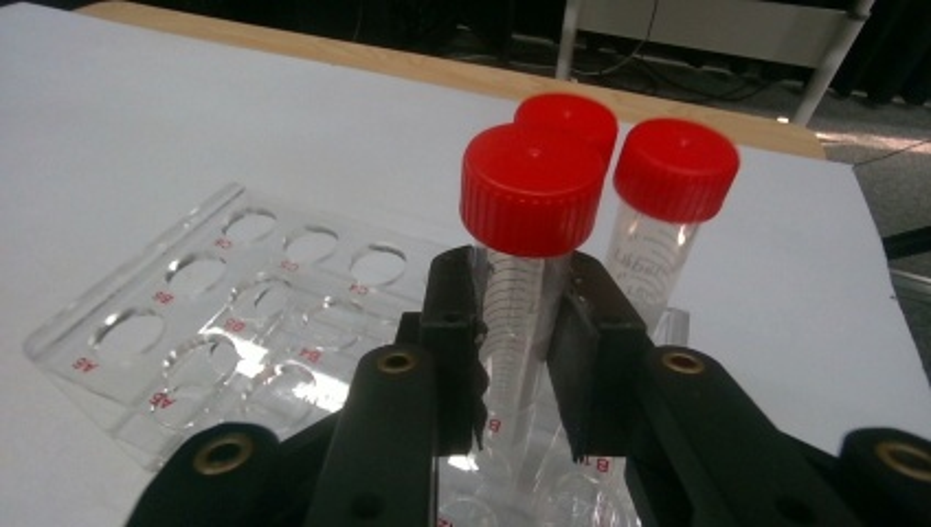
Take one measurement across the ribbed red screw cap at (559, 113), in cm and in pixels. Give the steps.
Real span: about 1.7 cm
Edges: (526, 99), (615, 138)
Span in the image = sqrt((615 - 526)^2 + (138 - 99)^2) = 97 px
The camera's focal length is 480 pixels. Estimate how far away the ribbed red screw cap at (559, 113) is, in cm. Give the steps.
Distance = focal length * real span / span in the image = 480 * 1.7 / 97 = 8.4 cm
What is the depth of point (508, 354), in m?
0.086
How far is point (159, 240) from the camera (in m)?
0.255
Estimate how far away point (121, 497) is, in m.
0.163
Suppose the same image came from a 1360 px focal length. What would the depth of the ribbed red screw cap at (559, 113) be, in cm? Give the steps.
Distance = focal length * real span / span in the image = 1360 * 1.7 / 97 = 23.8 cm
